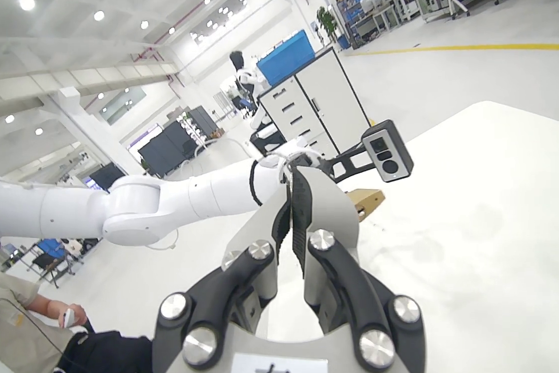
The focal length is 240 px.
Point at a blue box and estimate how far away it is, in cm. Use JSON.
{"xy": [285, 56], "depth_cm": 188.4}
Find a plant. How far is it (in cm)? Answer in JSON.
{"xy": [327, 22], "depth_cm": 568.6}
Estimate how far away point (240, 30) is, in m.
5.912
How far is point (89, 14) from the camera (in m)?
3.735
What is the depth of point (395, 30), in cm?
552.1
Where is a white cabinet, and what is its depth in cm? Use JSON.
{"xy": [319, 101], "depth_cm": 199.6}
